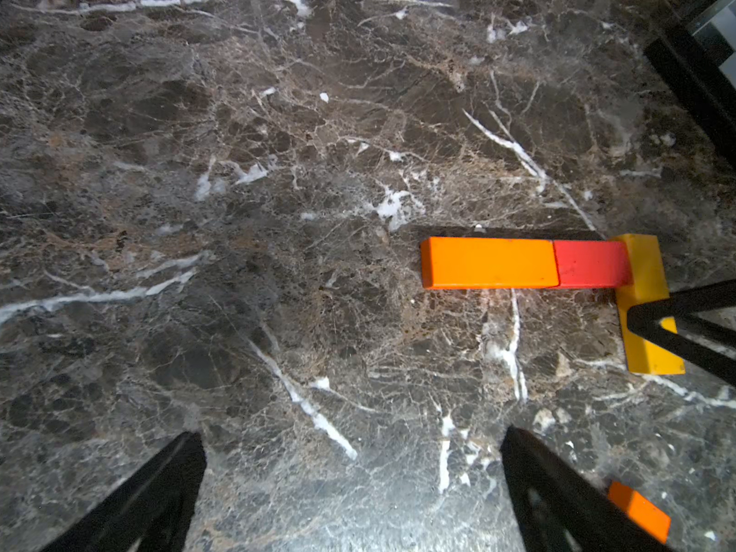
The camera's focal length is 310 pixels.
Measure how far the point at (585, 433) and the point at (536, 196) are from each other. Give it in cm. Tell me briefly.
Approximately 15.3 centimetres.
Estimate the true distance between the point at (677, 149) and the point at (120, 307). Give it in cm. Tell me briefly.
About 43.5 centimetres, straight-line.
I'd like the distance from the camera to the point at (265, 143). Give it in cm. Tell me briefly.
The point at (265, 143) sits about 19.0 centimetres away.
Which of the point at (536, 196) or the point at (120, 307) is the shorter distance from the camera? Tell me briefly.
The nearer one is the point at (120, 307).
